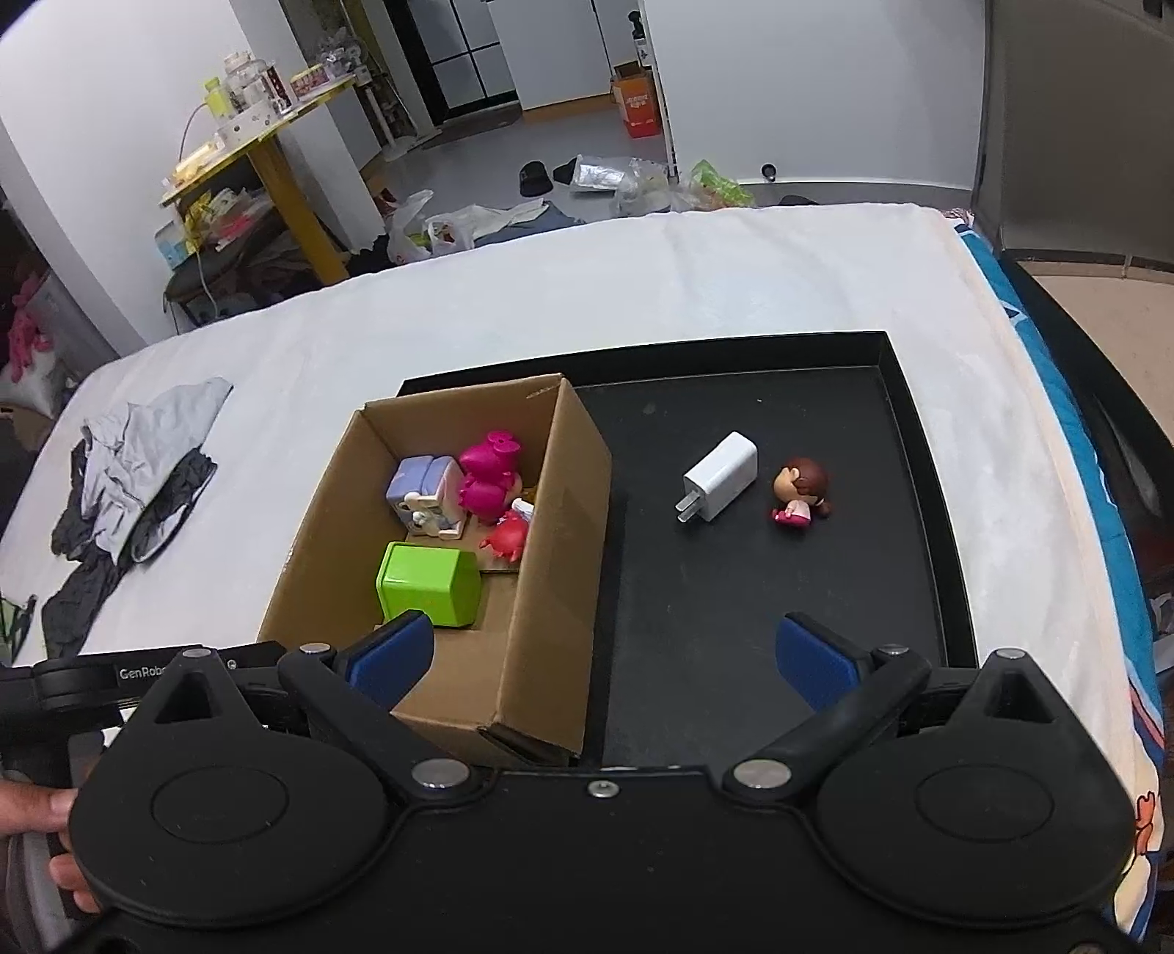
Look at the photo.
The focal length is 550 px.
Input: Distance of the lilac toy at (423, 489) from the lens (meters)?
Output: I'd estimate 0.339 m.
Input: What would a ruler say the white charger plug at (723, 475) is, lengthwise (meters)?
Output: It's about 0.064 m long.
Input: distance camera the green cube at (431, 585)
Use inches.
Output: Maybe 11.6 in.
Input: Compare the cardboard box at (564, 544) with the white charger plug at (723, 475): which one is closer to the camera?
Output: Going with the cardboard box.
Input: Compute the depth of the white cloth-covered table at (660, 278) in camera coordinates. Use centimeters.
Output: Somewhere near 50.5 cm.
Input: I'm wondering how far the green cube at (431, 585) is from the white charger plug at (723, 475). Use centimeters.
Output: About 18.1 cm apart.
